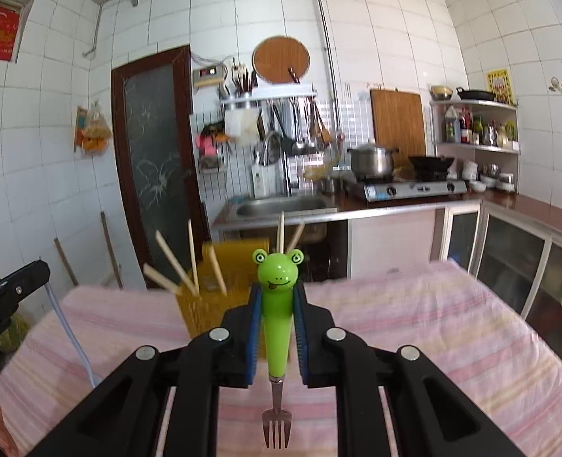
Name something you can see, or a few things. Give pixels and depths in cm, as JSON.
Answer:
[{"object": "pink striped cloth", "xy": [433, 321], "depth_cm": 34.3}, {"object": "pot", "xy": [374, 162], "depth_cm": 115.1}, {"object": "green frog-handled fork", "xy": [277, 321], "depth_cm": 11.3}]

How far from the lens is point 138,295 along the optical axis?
50.4 cm

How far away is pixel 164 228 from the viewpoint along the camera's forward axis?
64.70 inches

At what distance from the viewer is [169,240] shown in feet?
5.498

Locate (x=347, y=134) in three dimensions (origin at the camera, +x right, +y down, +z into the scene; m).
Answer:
(0.436, -0.615, 1.476)

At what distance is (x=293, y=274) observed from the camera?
0.114m

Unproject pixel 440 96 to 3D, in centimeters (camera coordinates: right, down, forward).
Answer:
(120.7, -98.0, 134.3)

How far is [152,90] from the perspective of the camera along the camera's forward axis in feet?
4.339

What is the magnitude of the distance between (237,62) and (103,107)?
1060 mm

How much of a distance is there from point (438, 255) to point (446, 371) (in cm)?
116.7

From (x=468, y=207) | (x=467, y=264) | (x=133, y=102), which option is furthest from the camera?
(x=133, y=102)

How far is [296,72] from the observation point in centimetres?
133.4

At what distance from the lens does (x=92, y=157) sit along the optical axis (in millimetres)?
1399

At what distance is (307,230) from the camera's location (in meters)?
1.157

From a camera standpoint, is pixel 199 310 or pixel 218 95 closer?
pixel 199 310

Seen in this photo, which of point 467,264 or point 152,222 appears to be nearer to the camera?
point 467,264

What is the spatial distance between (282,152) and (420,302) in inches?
46.54

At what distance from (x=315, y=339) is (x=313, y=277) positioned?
4.863ft
